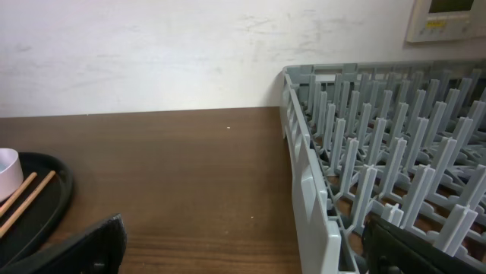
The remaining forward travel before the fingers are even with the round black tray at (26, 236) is 0.150m.
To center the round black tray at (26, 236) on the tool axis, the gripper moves 0.266m left and 0.167m down.
